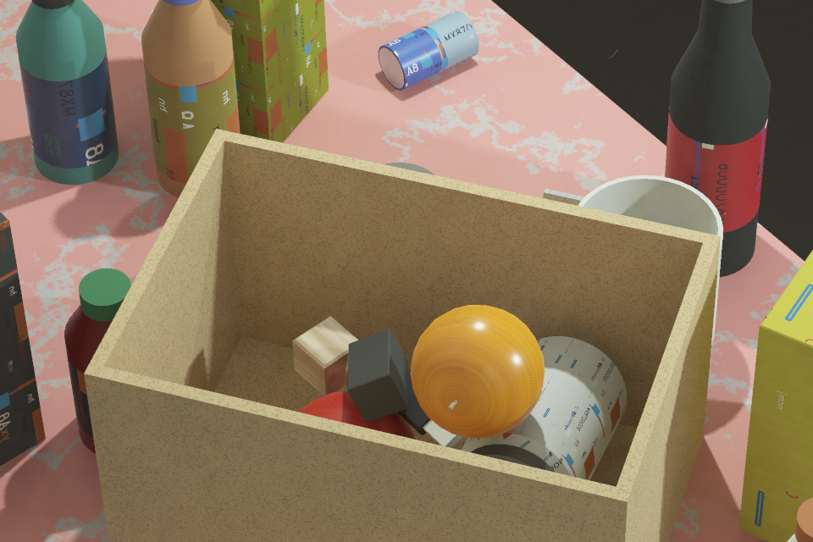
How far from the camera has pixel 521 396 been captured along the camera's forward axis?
1546mm

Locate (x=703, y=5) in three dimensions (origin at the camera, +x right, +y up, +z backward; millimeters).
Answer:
(174, 156, -1686)

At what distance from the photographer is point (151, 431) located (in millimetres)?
1554

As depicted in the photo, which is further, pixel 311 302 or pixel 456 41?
pixel 456 41

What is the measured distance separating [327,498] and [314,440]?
0.046 m

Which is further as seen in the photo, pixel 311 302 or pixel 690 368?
pixel 311 302

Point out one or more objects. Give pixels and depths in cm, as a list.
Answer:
- block (378,376): 160.4 cm

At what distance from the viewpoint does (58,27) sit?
1.798 metres

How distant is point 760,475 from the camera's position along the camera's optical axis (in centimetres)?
162.9

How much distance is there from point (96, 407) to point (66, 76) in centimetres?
33.0

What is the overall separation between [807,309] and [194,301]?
36.0 centimetres

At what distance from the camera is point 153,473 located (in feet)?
5.184

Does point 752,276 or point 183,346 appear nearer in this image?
point 183,346

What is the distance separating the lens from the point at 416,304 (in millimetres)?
1708

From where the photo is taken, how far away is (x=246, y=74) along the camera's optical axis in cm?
185.3

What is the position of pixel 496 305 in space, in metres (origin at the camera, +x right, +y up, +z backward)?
(0.053, -0.020, -1.686)

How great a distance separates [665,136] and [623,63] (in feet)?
0.405

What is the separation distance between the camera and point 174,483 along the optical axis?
62.23 inches
